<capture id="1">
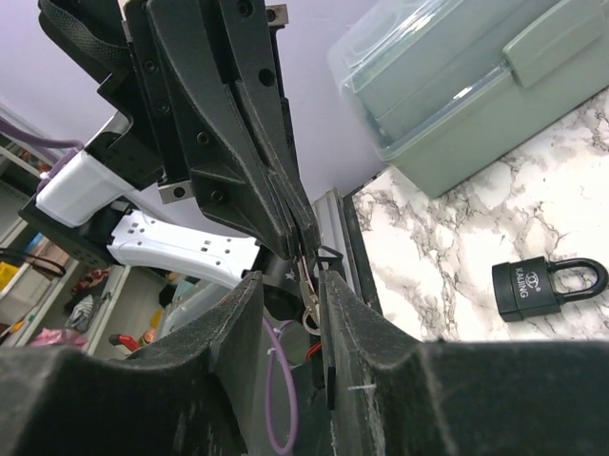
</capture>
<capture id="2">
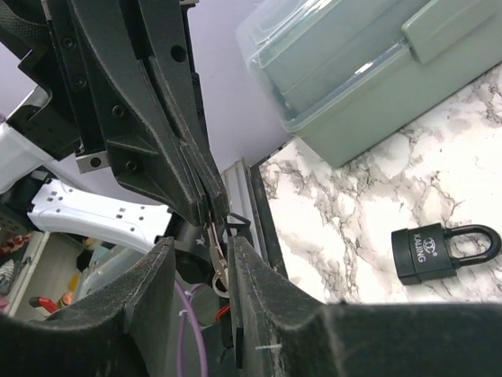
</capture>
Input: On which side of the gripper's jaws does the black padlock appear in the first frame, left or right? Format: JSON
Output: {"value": "right"}
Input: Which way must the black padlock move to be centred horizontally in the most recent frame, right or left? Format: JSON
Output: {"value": "left"}
